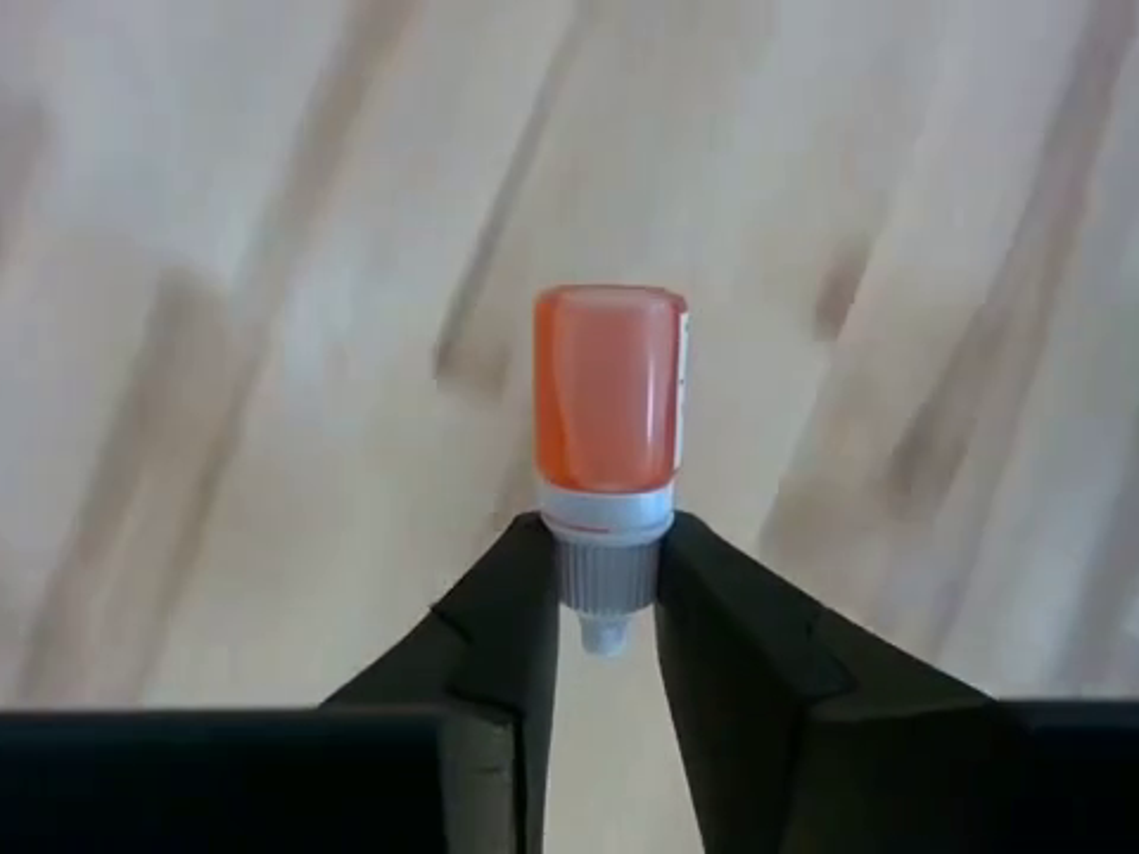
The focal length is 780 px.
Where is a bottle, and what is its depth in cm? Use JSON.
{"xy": [611, 328], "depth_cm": 9.2}
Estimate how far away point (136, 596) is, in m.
0.16
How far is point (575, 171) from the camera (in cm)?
17.4
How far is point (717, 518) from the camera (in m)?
0.18
